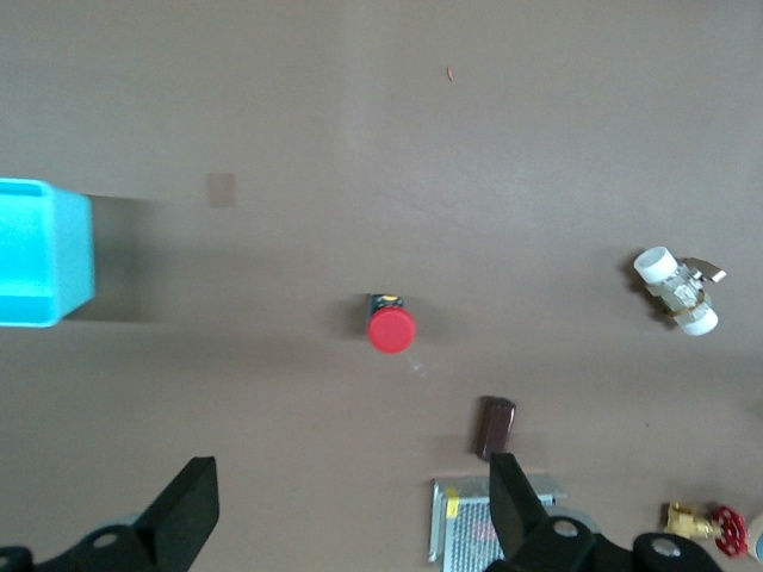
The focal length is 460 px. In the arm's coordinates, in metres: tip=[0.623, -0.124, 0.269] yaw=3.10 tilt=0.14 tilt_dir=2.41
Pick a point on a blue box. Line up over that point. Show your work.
Blue box: pixel (54, 250)
Spot straight below the gripper: (341, 305)
Error right in the picture ≈ -0.211 m
Error up in the picture ≈ 0.063 m
Picture right, in the arm's axes = (cos(yaw), sin(yaw)) = (cos(3.10), sin(3.10)) = (-0.999, 0.042)
Picture up, in the arm's axes = (-sin(yaw), cos(yaw)) = (-0.042, -0.999)
Move = error right * picture right + error up * picture up = -0.211 * (-0.999, 0.042) + 0.063 * (-0.042, -0.999) = (0.208, -0.072) m
Target = tip + move = (0.623, -0.124) + (0.208, -0.072) = (0.831, -0.196) m
Distance to move = sqrt(0.208^2 + (-0.072)^2) = 0.220 m
Lined up before the move (within 0.02 m)? 0.220 >= 0.02, so no
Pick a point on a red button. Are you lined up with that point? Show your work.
Red button: pixel (390, 324)
Spot straight below the gripper: (341, 305)
Error right in the picture ≈ 0.038 m
Error up in the picture ≈ -0.002 m
Picture right, in the arm's axes = (cos(yaw), sin(yaw)) = (cos(3.10), sin(3.10)) = (-0.999, 0.042)
Picture up, in the arm's axes = (-sin(yaw), cos(yaw)) = (-0.042, -0.999)
Move = error right * picture right + error up * picture up = 0.038 * (-0.999, 0.042) + (-0.002) * (-0.042, -0.999) = (-0.038, 0.004) m
Target = tip + move = (0.623, -0.124) + (-0.038, 0.004) = (0.585, -0.120) m
Distance to move = sqrt((-0.038)^2 + 0.004^2) = 0.038 m
Lined up (within 0.02 m)? 0.038 >= 0.02, so no
